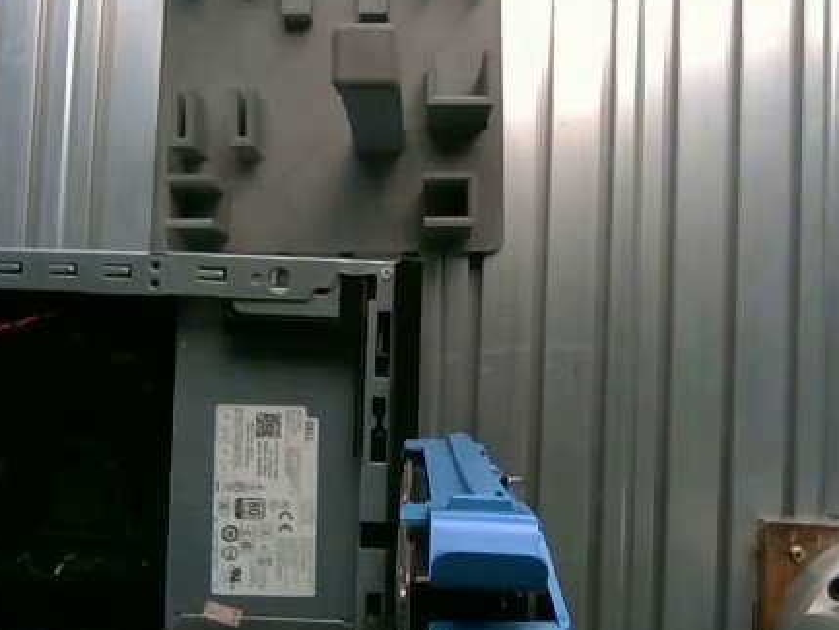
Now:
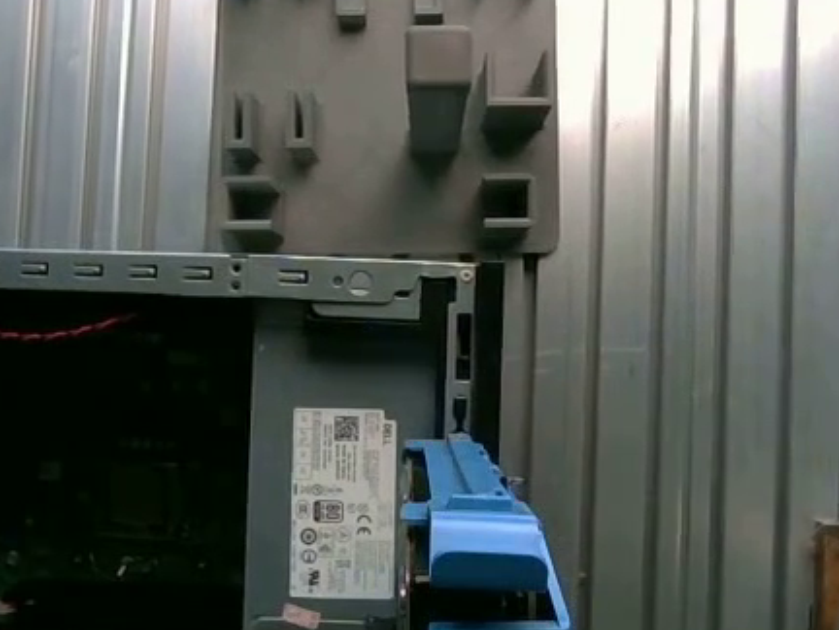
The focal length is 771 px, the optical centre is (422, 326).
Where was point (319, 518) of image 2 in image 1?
[240, 515]
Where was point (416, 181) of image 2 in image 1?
[360, 180]
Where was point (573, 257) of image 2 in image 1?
[518, 256]
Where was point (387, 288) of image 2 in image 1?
[306, 286]
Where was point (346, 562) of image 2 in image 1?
[267, 560]
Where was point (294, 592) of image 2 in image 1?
[215, 589]
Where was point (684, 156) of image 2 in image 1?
[629, 156]
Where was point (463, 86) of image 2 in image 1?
[391, 84]
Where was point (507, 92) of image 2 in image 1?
[450, 91]
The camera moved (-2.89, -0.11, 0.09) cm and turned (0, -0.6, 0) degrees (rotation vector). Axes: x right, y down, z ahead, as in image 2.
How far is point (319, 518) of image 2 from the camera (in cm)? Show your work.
Same point in image 1: (240, 515)
Lens distortion: small
With the camera's turn undone = (240, 515) rotated by (0, 0.6, 0) degrees = (249, 515)
Shift in x = 249 - 319 = -70 px
Pixels from centre = 249 - 422 = -173 px
Depth = (focal length * move right - pixels from centre * move ahead) / shift = (771 * (-2.89) - (-173) * 0.09) / (-70) = (-2228.19 - (-15.57)) / (-70) = -2212.62 / (-70) = 31.6 cm
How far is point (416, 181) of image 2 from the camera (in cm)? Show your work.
Same point in image 1: (360, 180)
Lens distortion: small
With the camera's turn undone = (360, 180) rotated by (0, 0.6, 0) degrees = (368, 180)
Shift in x = 368 - 416 = -48 px
Pixels from centre = 368 - 422 = -54 px
Depth = (focal length * move right - pixels from centre * move ahead) / shift = (771 * (-2.89) - (-54) * 0.09) / (-48) = (-2228.19 - (-4.86)) / (-48) = -2223.33 / (-48) = 46.3 cm
